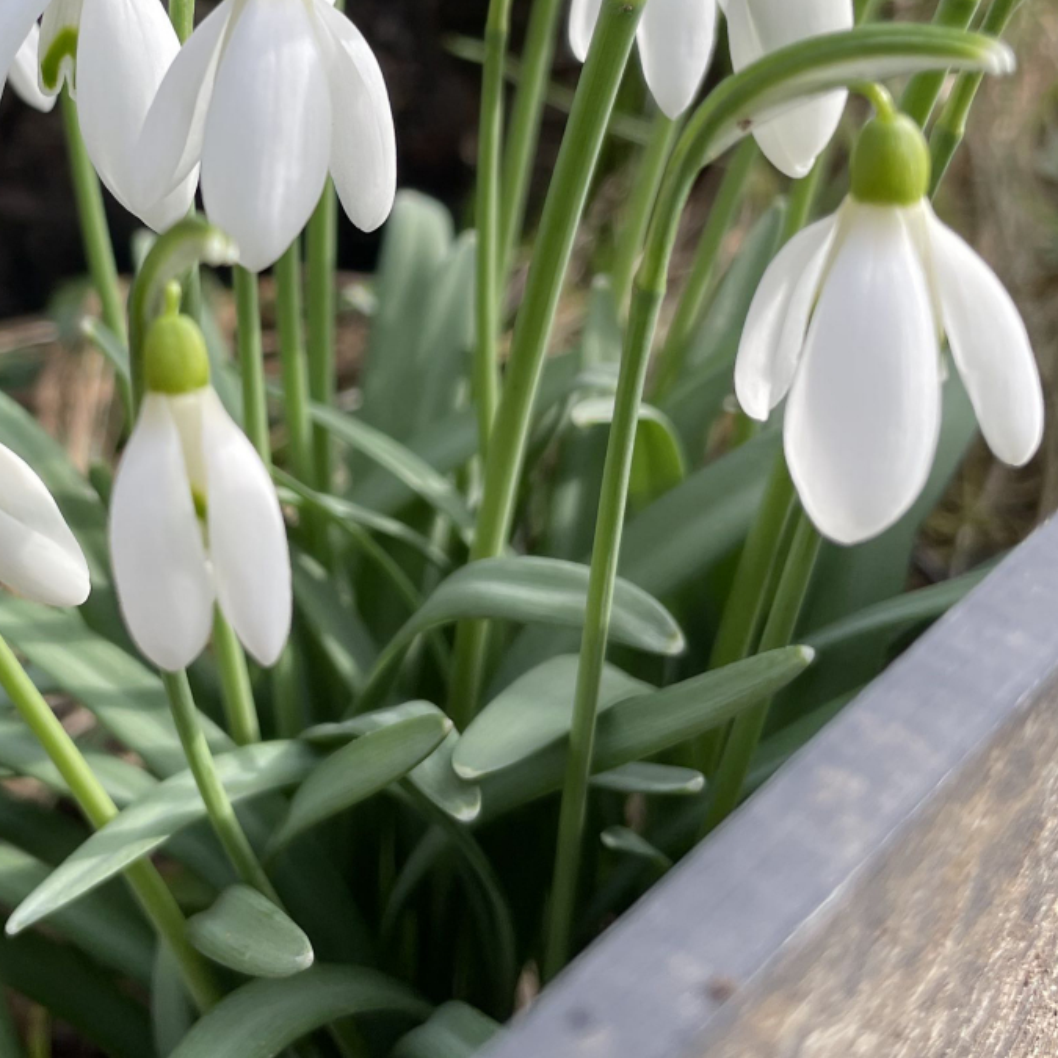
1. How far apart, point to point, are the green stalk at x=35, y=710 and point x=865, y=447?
around 76 mm
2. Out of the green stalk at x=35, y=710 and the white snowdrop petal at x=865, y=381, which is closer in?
the white snowdrop petal
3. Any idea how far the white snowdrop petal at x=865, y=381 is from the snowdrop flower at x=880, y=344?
around 3 mm
